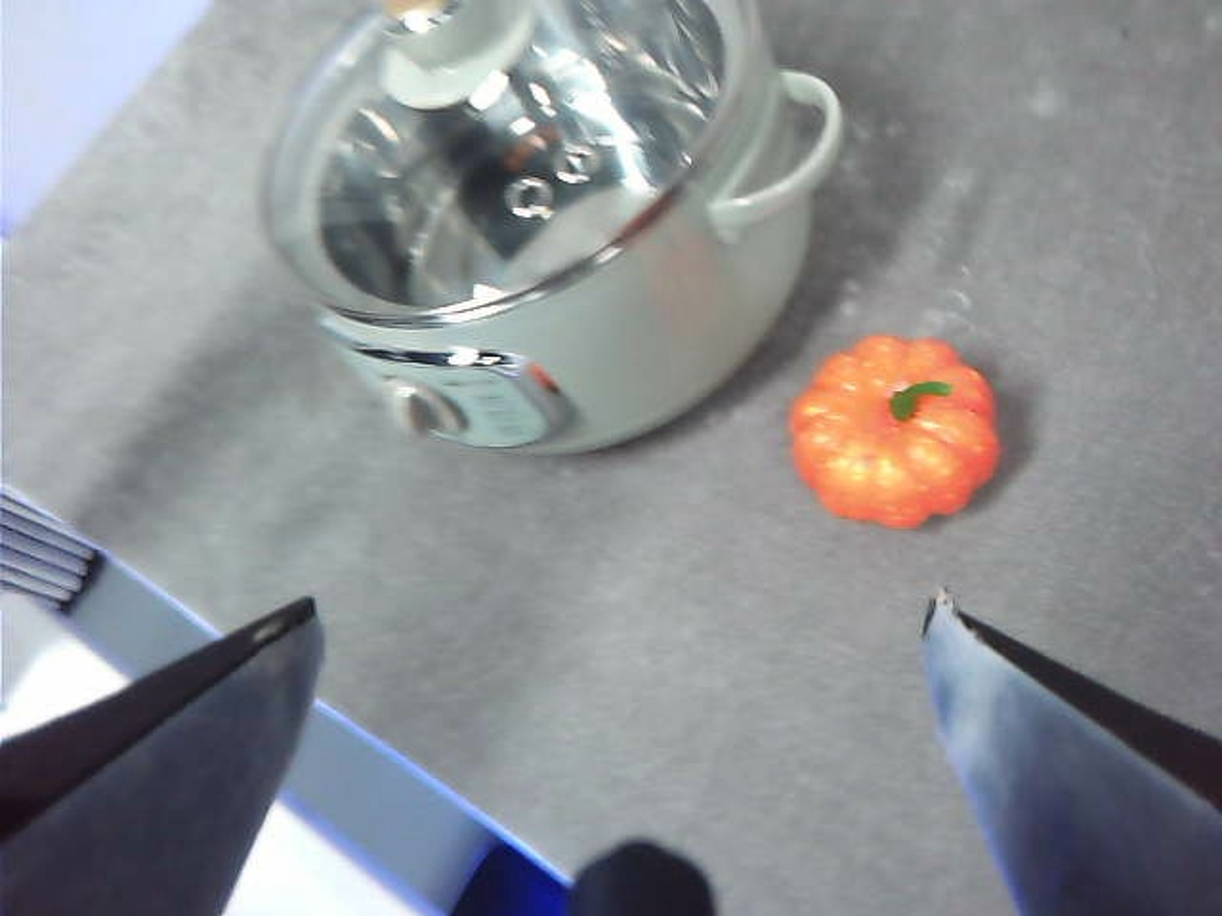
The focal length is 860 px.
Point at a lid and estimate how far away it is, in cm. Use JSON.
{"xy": [506, 142], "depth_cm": 48.4}
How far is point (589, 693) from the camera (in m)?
0.389
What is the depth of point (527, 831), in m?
0.371
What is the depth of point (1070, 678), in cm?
10.5
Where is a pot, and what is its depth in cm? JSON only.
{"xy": [592, 325], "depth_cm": 33.9}
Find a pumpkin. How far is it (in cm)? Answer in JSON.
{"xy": [892, 426], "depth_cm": 34.1}
